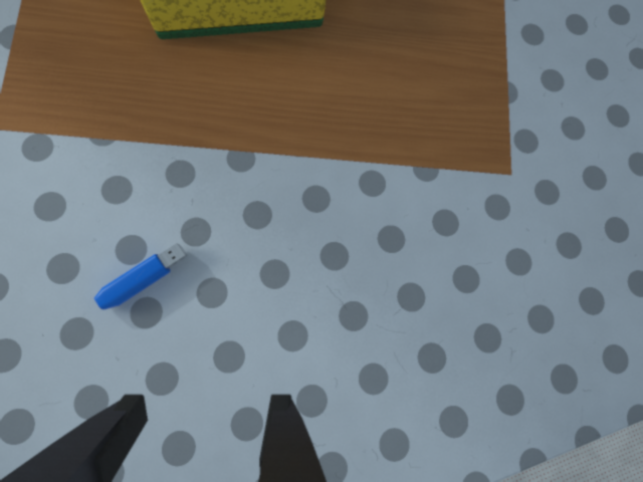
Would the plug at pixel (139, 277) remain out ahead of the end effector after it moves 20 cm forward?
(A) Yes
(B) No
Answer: (B)
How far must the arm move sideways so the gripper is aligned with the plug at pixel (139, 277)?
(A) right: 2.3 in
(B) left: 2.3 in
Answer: (B)
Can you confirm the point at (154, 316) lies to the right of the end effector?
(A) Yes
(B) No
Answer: (B)
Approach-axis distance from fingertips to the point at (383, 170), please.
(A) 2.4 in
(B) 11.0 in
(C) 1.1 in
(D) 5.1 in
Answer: (D)
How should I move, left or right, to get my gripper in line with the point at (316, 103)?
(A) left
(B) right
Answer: (B)
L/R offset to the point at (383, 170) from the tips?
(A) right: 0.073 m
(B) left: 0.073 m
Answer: (A)
